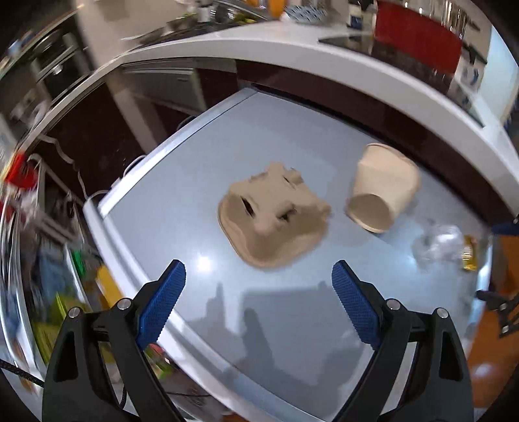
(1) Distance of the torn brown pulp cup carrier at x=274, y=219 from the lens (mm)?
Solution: 162 mm
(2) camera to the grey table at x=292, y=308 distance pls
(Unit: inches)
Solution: 6.4 in
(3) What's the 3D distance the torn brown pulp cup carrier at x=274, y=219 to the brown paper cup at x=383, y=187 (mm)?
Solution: 110 mm
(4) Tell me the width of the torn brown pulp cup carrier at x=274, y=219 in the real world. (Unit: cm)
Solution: 9.2 cm
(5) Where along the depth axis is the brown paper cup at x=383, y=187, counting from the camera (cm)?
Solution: 16.2 cm
